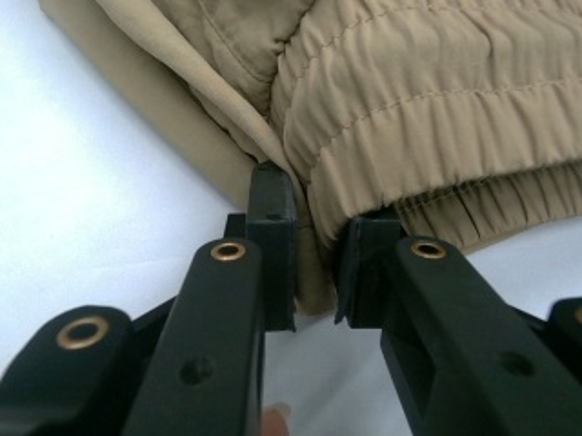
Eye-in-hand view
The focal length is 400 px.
Q1. what depth is the spot at pixel [330, 213] at
1: 8 inches 2: 4 inches
A1. 2: 4 inches

Q2. I need to know: is the spot at pixel [220, 164] over 2 inches from the camera?
1: Yes 2: No
A2. 1: Yes

Q3. In three-dimensional space, how far apart are the spot at pixel [330, 213] and the spot at pixel [17, 327]?
1: 5 inches 2: 2 inches 3: 4 inches 4: 8 inches
A3. 3: 4 inches

